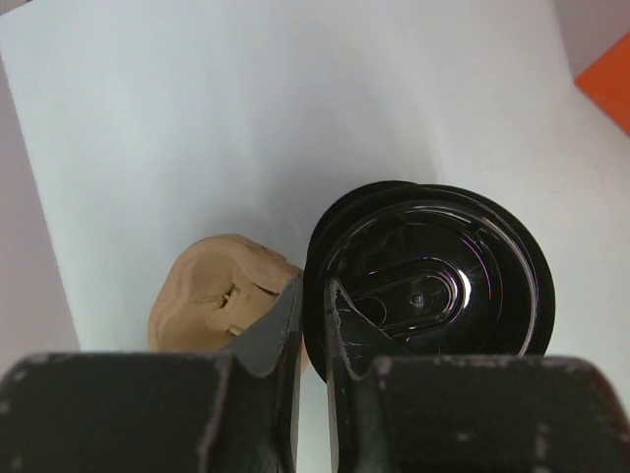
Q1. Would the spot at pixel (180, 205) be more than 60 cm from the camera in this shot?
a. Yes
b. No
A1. b

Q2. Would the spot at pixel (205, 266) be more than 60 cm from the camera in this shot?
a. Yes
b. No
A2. b

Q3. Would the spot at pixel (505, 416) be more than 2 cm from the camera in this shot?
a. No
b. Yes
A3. b

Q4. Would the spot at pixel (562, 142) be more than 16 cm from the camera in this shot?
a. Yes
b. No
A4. a

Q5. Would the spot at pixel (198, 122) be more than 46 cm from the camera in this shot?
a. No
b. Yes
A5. a

